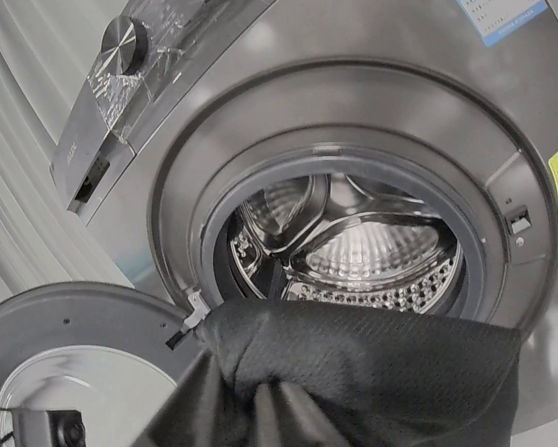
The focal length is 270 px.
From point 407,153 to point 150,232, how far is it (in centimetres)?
29.7

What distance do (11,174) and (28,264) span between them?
932 millimetres

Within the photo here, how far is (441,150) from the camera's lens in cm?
19.1

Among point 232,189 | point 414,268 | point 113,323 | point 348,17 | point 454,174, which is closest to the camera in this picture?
point 348,17

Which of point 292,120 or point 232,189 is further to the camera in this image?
point 232,189

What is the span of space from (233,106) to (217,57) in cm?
4.5

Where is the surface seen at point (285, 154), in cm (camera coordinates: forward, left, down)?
(22.3, -0.6, -5.8)

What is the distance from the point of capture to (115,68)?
0.642ft

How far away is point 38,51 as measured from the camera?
74.7 cm

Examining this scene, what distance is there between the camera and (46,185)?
3.645 ft

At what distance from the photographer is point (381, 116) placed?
0.630 ft

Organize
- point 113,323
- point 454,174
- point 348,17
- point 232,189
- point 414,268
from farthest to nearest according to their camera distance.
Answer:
point 414,268
point 113,323
point 232,189
point 454,174
point 348,17

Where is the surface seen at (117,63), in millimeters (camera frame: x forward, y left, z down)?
(193, 145, -149)

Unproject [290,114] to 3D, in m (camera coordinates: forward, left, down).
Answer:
(0.210, -0.011, -0.089)

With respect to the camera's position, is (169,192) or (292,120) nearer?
(292,120)

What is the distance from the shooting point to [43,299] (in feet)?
0.825

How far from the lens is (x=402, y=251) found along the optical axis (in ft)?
1.817

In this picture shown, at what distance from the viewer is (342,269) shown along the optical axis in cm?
61.2

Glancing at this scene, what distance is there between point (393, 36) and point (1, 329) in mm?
505

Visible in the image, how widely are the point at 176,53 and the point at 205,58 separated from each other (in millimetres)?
28

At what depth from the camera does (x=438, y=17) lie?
0.454ft

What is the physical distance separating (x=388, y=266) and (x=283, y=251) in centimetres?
23.6

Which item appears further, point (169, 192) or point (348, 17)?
point (169, 192)
